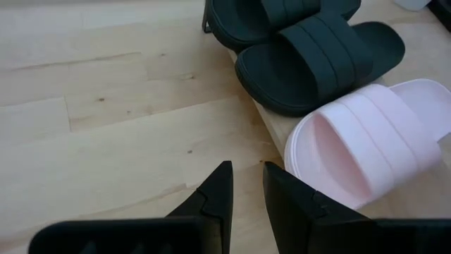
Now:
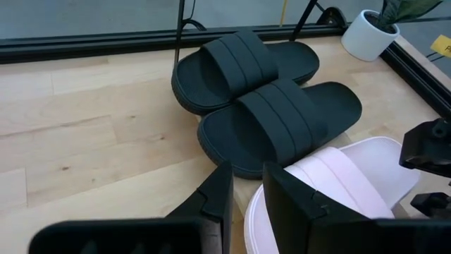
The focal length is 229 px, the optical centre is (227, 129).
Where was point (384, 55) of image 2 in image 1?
[432, 5]
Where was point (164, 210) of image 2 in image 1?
[197, 145]
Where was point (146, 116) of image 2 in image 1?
[177, 55]
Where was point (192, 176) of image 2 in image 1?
[224, 116]
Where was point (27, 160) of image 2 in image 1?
[65, 90]
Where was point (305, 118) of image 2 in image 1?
[351, 53]
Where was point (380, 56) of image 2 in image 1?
[427, 6]
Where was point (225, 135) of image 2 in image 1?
[263, 70]
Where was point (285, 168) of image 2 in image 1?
[325, 105]
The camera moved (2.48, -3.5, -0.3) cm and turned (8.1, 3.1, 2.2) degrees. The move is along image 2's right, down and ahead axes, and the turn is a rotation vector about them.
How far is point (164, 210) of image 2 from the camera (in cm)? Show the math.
Match in image 1: (197, 145)
Lens distortion: small
Corrected for the turn = (197, 145) rotated by (-8.1, -3.1, -2.2) degrees = (185, 180)
Parallax in y = 180 - 210 = -30 px
Pixels from centre = 180 - 129 = 51 px
Depth = (focal length * move down - pixels from centre * move ahead) / parallax = (229 * (-3.5) - 51 * (-0.3)) / (-30) = (-801.5 - (-15.3)) / (-30) = -786.2 / (-30) = 26.2 cm
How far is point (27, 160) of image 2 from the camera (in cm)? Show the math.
Match in image 1: (65, 90)
Lens distortion: small
Corrected for the turn = (65, 90) rotated by (-8.1, -3.1, -2.2) degrees = (47, 128)
Parallax in y = 128 - 160 = -32 px
Pixels from centre = 128 - 129 = -1 px
Depth = (focal length * move down - pixels from centre * move ahead) / parallax = (229 * (-3.5) - (-1) * (-0.3)) / (-32) = (-801.5 - 0.3) / (-32) = -801.8 / (-32) = 25.1 cm
